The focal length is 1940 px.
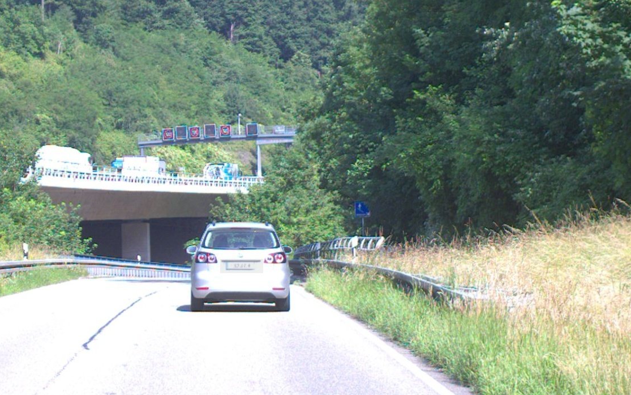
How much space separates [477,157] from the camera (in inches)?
1994

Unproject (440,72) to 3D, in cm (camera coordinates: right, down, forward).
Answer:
(410, -409, 6443)

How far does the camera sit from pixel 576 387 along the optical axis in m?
14.3

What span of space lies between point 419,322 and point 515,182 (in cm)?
2566

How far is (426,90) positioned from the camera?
211ft

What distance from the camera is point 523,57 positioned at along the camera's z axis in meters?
54.0

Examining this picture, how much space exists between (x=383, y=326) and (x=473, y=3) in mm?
35293

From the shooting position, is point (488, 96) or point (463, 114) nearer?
point (463, 114)

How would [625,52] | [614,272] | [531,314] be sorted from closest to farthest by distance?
1. [531,314]
2. [614,272]
3. [625,52]

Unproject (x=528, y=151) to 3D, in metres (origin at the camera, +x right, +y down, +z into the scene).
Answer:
(5.16, -1.11, 47.27)

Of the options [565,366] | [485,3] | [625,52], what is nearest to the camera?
[565,366]

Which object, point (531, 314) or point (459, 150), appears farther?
point (459, 150)

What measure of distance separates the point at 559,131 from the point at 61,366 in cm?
3026

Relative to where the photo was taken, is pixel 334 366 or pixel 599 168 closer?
pixel 334 366

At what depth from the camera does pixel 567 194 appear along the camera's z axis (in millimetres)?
45872

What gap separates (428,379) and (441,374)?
0.74 meters

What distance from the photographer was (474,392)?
17184 millimetres

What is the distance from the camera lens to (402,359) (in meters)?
21.0

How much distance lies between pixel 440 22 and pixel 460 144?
13.9 meters

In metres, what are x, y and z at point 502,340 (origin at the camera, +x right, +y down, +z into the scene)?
(1.68, 1.28, 17.55)

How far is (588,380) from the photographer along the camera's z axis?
44.8ft

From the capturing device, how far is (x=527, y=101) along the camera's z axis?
162ft

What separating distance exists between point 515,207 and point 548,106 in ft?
10.7
